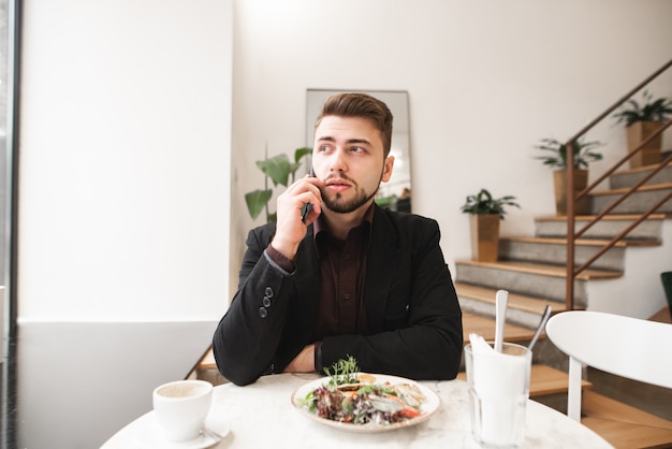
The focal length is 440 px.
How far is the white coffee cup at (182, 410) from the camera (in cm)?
68.3
